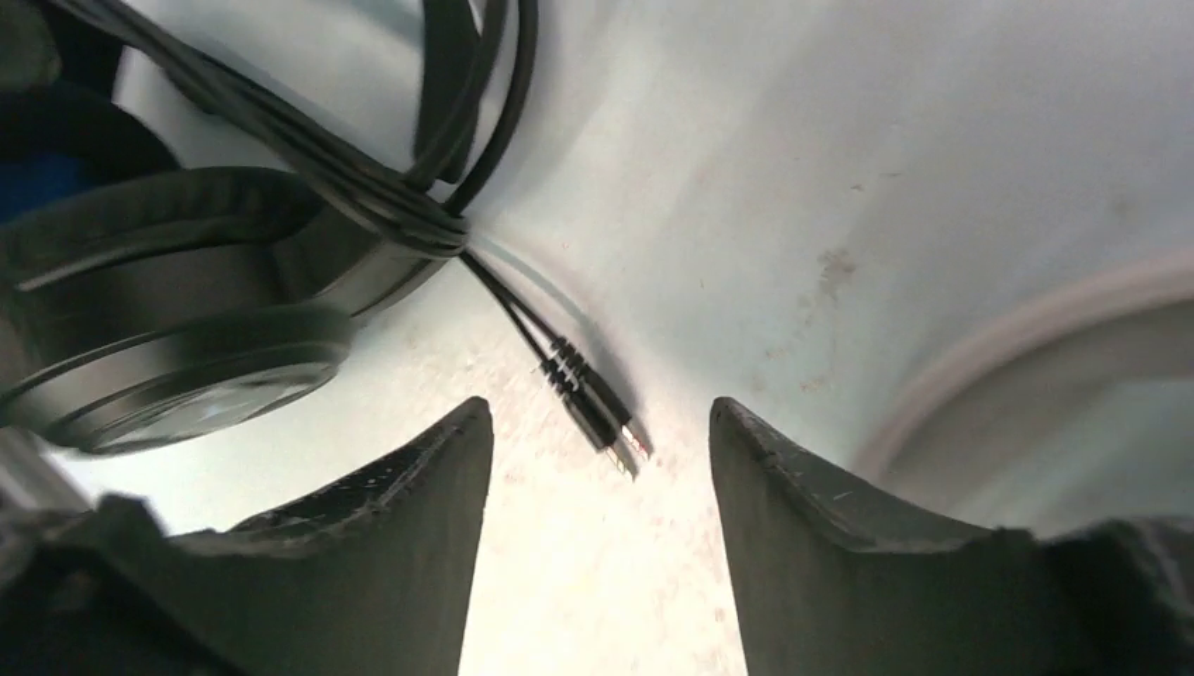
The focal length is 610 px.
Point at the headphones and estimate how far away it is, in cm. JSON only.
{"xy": [192, 282], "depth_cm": 14.4}
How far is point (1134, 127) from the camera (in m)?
0.152
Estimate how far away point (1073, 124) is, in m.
0.156
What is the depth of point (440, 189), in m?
0.196
